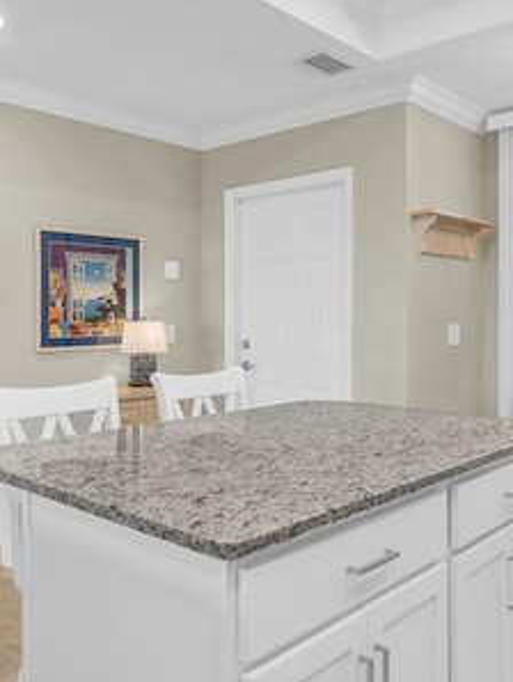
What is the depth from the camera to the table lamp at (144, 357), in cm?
393.6
